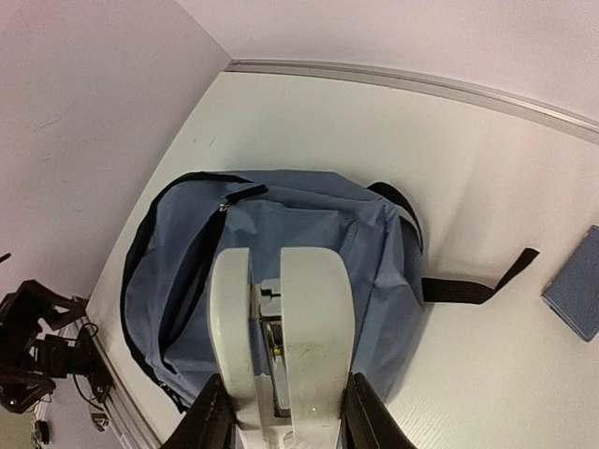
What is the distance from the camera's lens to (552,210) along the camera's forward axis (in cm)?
28.5

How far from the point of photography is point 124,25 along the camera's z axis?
1.794 feet

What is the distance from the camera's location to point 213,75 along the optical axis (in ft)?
2.507

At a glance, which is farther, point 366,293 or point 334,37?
point 334,37

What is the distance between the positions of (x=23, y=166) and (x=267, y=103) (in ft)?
1.756

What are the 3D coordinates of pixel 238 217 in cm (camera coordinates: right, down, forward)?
(-6.1, -0.9, 35.5)

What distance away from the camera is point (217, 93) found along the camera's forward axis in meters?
0.708

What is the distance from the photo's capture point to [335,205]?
31.7 cm

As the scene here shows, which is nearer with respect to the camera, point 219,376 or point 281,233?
point 219,376

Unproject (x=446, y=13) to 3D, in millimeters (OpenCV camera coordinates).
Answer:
(194, -267, 314)

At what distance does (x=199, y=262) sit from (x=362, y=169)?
24.7 cm

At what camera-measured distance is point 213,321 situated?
7.5cm

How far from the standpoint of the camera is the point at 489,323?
11.29 inches

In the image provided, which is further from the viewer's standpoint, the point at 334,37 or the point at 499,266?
the point at 334,37

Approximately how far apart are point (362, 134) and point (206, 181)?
23.7cm

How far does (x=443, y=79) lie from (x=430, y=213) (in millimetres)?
228

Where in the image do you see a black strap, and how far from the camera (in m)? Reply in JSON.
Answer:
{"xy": [477, 285], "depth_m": 0.300}

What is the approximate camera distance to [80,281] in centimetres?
69.6
